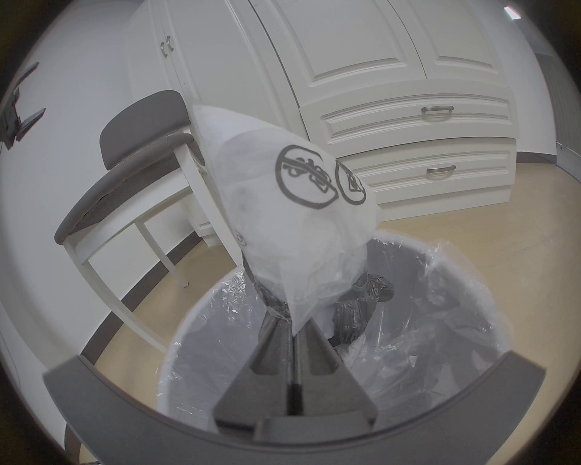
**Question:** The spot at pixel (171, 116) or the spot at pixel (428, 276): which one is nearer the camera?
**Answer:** The spot at pixel (428, 276) is nearer.

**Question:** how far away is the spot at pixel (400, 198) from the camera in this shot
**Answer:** Around 18.0 inches.

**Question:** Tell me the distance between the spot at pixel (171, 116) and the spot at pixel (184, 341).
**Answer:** roughly 27.4 inches

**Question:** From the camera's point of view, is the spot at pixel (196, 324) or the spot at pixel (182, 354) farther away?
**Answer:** The more distant is the spot at pixel (196, 324).

